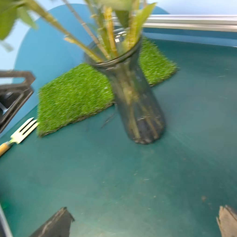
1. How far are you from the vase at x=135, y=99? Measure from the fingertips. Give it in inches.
9.3 in.
